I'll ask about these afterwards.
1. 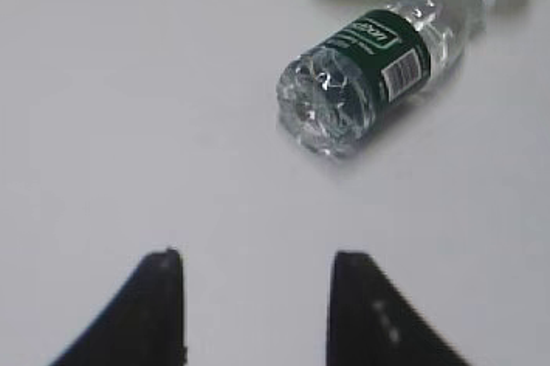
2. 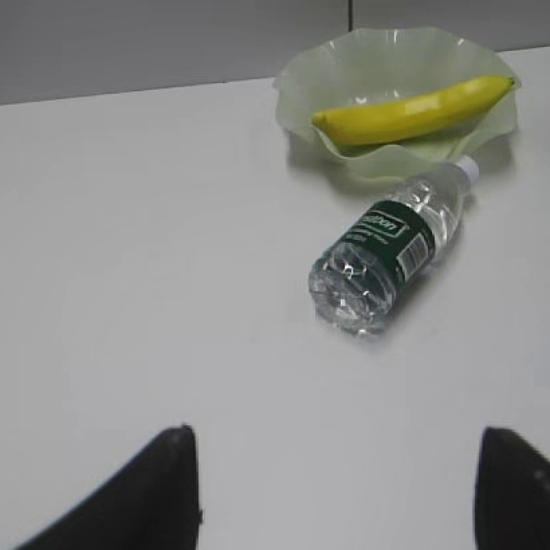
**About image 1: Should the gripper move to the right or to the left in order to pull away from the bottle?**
left

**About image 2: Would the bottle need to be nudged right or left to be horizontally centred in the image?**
left

